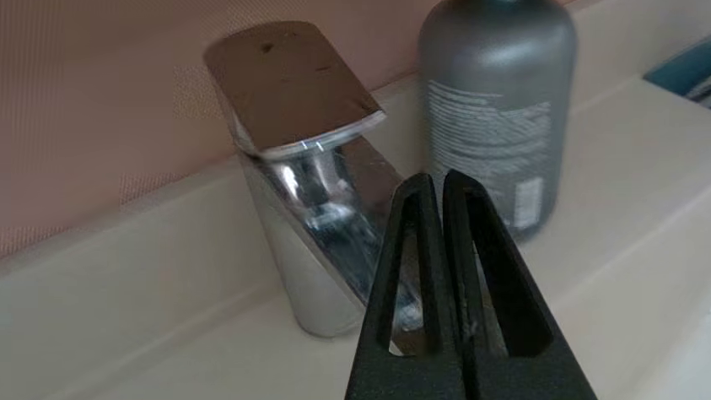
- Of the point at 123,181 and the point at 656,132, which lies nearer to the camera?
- The point at 123,181
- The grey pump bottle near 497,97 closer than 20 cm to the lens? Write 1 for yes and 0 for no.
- 0
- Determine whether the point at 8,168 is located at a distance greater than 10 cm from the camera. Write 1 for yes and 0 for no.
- 1
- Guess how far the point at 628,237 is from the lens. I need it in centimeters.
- 30.9 cm
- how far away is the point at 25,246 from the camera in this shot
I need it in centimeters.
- 27.2 cm
